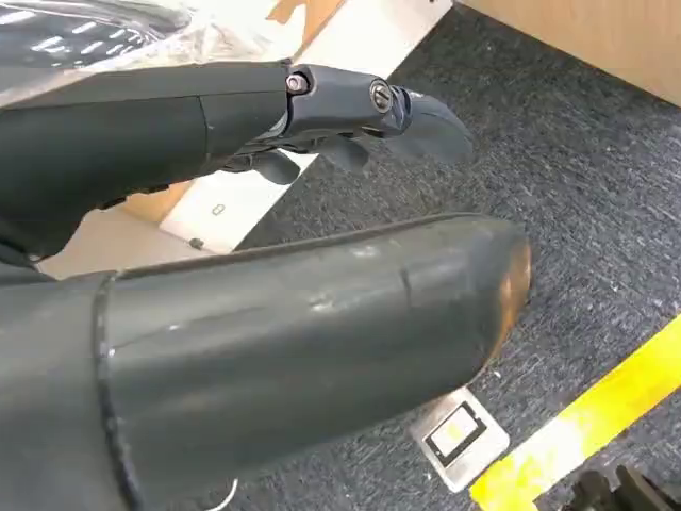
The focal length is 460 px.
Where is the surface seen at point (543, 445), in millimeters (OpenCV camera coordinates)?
(269, 253, 594)

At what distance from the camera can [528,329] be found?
65.5 cm

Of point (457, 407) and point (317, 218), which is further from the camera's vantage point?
point (317, 218)

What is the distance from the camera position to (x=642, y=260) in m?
0.602

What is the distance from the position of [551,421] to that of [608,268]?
22.4 centimetres

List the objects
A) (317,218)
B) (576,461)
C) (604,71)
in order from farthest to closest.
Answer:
(317,218) → (604,71) → (576,461)

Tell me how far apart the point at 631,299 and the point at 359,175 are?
1.758 ft

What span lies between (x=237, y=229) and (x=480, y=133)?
0.556 metres

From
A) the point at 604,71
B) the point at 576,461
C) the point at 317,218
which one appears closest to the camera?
the point at 576,461

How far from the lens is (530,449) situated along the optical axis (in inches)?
23.61

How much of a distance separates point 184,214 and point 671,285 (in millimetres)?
851

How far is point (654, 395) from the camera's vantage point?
0.543 m

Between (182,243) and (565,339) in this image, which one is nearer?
(565,339)

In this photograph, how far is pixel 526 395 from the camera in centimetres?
62.6

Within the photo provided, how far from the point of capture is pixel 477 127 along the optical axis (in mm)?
824

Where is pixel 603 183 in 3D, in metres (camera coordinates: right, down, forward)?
(0.393, -0.107, 0.666)

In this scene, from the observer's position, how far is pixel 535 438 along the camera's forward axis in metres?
0.601

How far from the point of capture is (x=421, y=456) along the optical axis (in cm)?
68.2

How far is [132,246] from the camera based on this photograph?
2.860ft

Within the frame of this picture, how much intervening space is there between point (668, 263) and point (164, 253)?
2.771 ft

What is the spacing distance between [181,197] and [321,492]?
0.616 m

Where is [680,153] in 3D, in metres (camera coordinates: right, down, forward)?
(0.476, -0.142, 0.620)

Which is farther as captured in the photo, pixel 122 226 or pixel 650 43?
pixel 122 226
